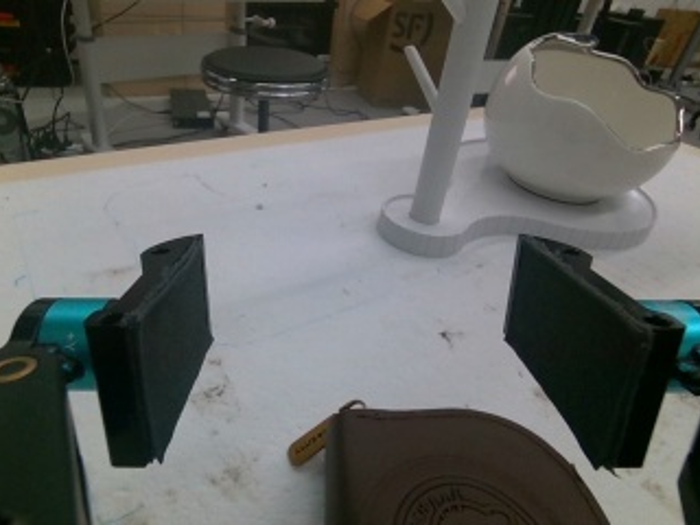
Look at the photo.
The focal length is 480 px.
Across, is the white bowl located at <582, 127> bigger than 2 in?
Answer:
Yes
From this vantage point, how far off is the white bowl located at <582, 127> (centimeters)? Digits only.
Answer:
30.1
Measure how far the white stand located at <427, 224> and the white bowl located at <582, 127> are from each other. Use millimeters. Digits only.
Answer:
116
